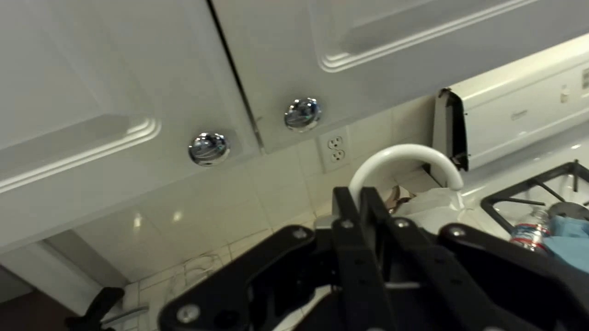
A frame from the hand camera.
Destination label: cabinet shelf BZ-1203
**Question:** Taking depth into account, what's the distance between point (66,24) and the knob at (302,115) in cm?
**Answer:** 15.8

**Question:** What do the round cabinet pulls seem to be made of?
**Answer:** They seem to be made of shiny, chrome-like metal.

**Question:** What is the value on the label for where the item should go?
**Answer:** BZ-1203

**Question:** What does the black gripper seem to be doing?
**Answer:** It seems to be reaching for or handling a white object with a curved, handle-like part.

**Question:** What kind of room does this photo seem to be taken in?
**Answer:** It seems to be a kitchen with white cabinets, a tiled wall and a stove.

